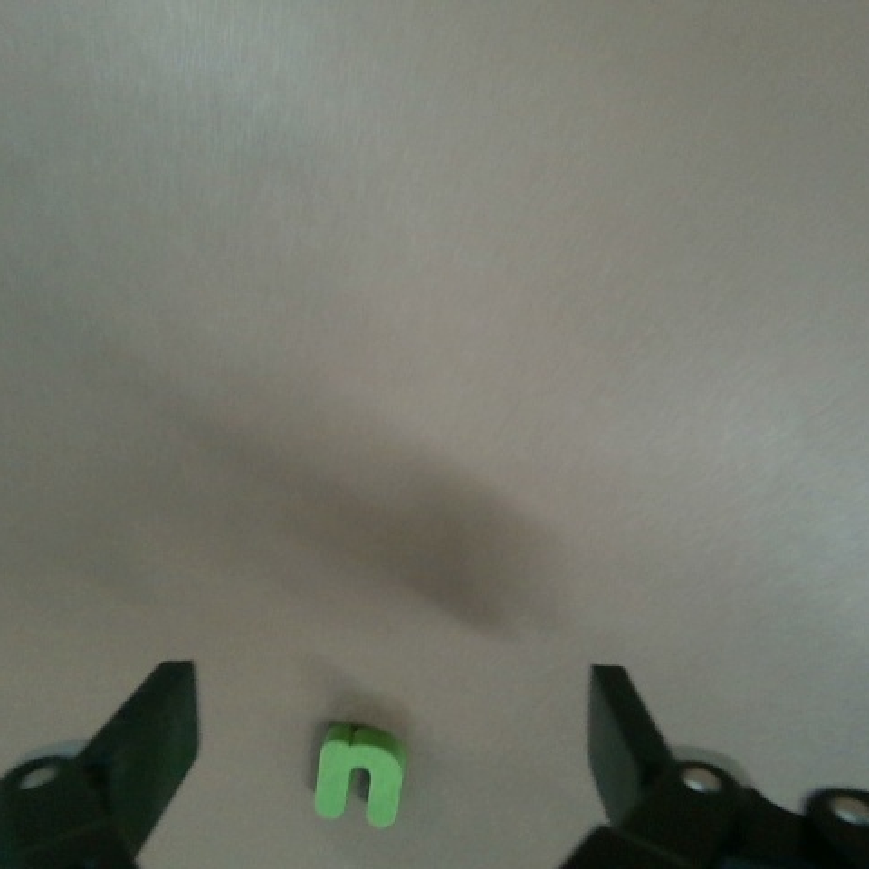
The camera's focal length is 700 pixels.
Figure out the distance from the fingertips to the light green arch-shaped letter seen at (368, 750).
Approximately 32 mm.

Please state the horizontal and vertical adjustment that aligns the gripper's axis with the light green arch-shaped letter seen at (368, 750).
8 mm left / 22 mm down.

